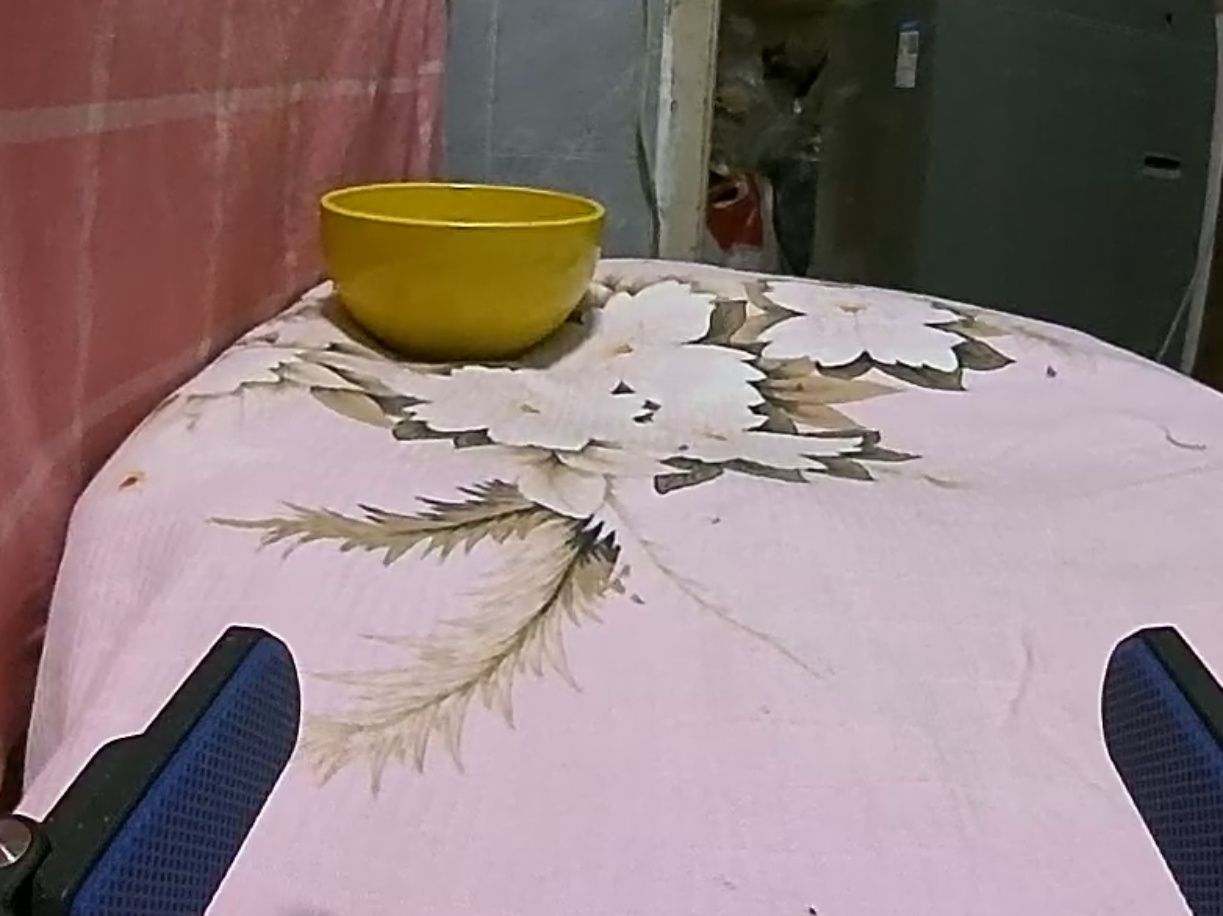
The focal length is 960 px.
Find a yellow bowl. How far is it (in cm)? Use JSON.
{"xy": [459, 263], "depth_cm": 39.8}
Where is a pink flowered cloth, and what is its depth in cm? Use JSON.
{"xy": [763, 807], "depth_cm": 16.1}
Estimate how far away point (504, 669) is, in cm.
19.5
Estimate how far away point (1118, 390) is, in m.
0.409
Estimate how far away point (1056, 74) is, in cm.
125.1
